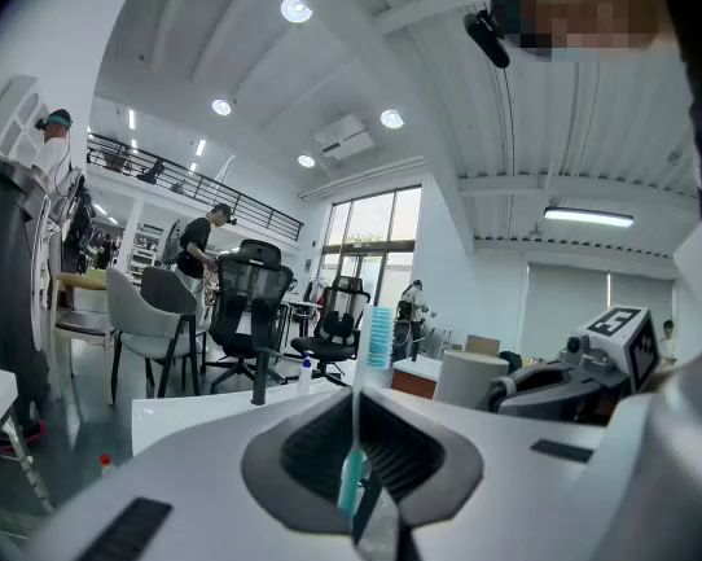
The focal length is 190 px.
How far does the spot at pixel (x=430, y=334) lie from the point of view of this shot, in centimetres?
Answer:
334.9
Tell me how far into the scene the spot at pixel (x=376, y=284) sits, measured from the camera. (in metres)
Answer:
5.014
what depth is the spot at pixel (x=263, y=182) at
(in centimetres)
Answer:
593.6
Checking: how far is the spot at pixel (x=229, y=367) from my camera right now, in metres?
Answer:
1.376
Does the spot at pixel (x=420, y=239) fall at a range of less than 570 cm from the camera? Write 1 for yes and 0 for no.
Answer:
1
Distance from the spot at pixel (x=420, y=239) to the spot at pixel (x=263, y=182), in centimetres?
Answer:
535.9
